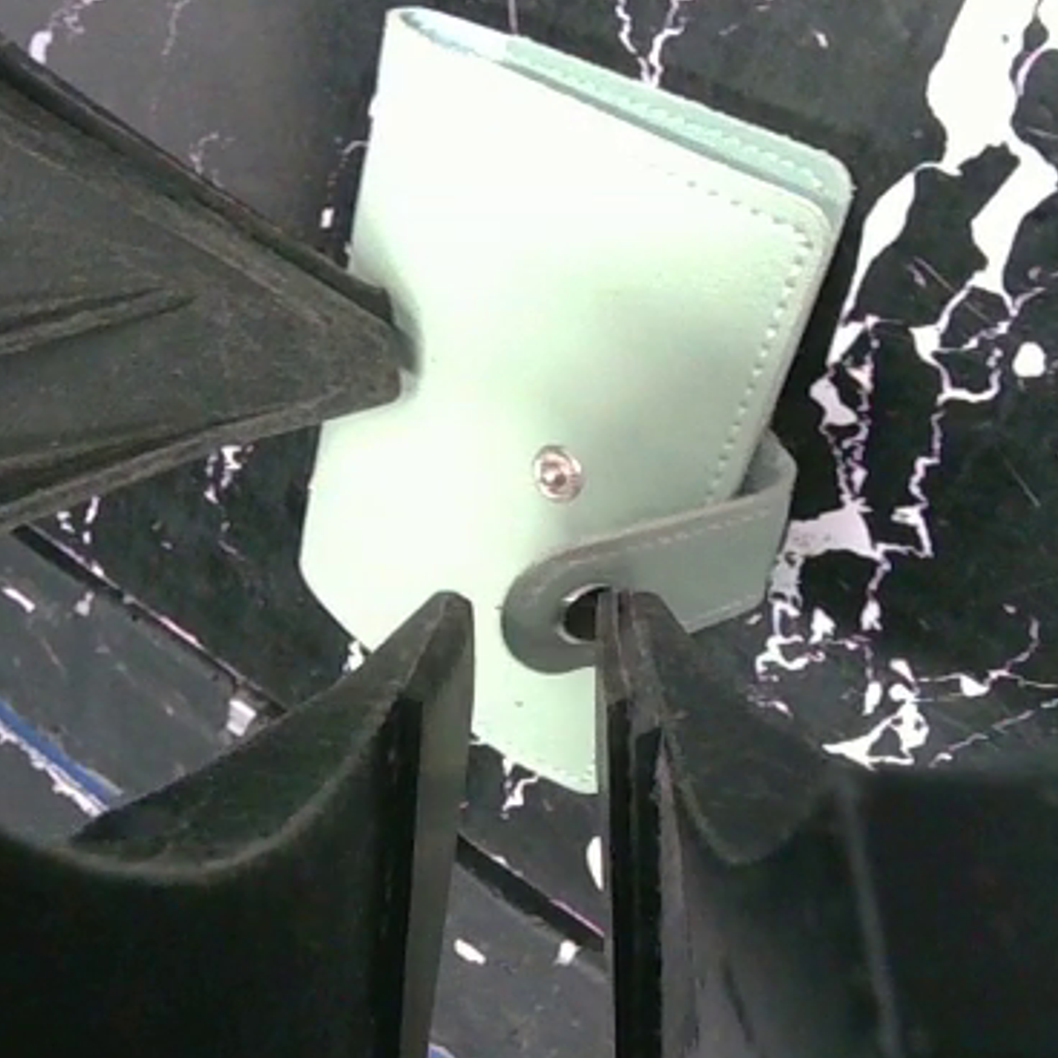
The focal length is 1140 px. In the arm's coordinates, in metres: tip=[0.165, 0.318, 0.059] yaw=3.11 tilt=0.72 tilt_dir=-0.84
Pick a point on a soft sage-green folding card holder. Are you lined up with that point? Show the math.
Soft sage-green folding card holder: pixel (596, 248)
Where the gripper would land, going straight down: (532, 609)
Error right in the picture ~ -0.004 m
Error up in the picture ~ 0.044 m
Picture right, in the arm's axes = (cos(yaw), sin(yaw)) = (cos(3.11), sin(3.11)) = (-1.000, 0.032)
Picture up, in the arm's axes = (-sin(yaw), cos(yaw)) = (-0.032, -1.000)
Move = error right * picture right + error up * picture up = -0.004 * (-1.000, 0.032) + 0.044 * (-0.032, -1.000) = (0.003, -0.044) m
Target = tip + move = (0.165, 0.318) + (0.003, -0.044) = (0.168, 0.274) m
Length of the move = sqrt(0.003**2 + (-0.044)**2) = 0.044 m
Lined up (within 0.02 m)? 0.044 >= 0.02, so no
